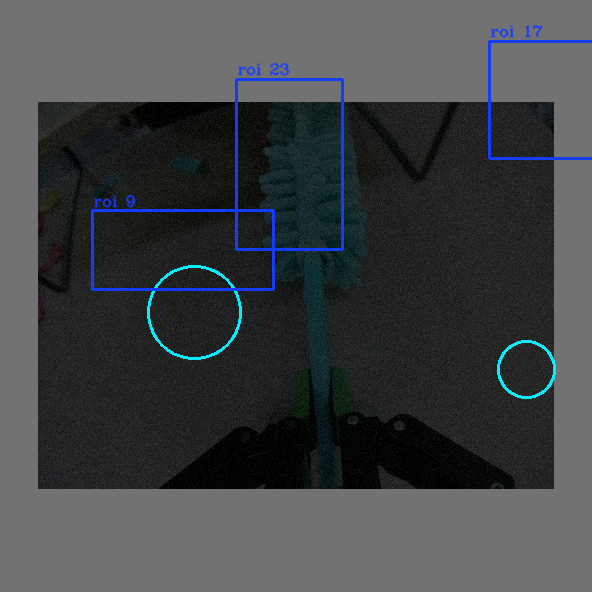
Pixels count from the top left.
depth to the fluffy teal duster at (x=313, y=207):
0.154 m
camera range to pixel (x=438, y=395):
0.212 m
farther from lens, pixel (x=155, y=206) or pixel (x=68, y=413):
pixel (x=155, y=206)
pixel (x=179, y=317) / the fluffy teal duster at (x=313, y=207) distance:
0.149 m
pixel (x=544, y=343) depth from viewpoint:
0.223 m
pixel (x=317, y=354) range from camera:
0.137 m
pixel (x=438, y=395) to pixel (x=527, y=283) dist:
0.162 m
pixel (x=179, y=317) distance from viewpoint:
0.233 m
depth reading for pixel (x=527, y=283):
0.243 m
